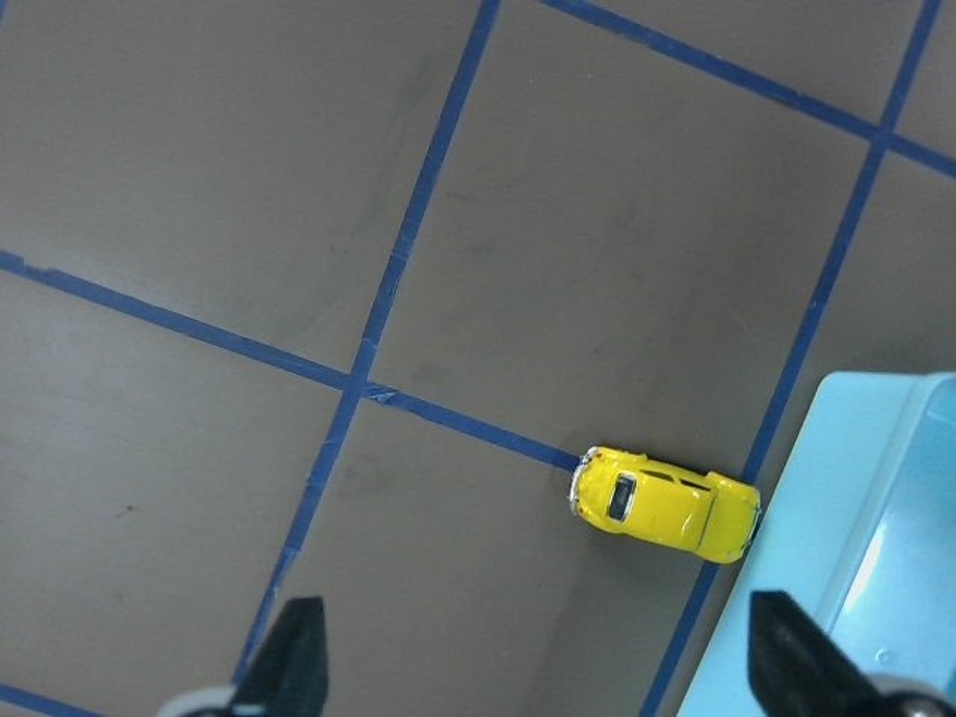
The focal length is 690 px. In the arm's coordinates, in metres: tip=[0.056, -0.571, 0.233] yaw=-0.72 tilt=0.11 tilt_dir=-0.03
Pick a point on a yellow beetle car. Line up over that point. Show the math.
Yellow beetle car: pixel (629, 493)
Where the gripper would land: (469, 440)
Offset right in the image ≈ 0.085 m
Offset up in the image ≈ -0.027 m
Image right, in the arm's axes = (cos(yaw), sin(yaw)) = (cos(-0.72), sin(-0.72)) = (0.752, -0.659)
Image up, in the arm's axes = (-sin(yaw), cos(yaw)) = (0.659, 0.752)
Move = offset right × image right + offset up × image up = 0.085 × (0.752, -0.659) + (-0.027) × (0.659, 0.752) = (0.046, -0.076) m
Target = tip + move = (0.056, -0.571) + (0.046, -0.076) = (0.102, -0.647) m
Length of the move = √(0.046² + (-0.076)²) = 0.089 m
Lined up to begin with (within 0.02 m)? 0.089 ≥ 0.02, so no
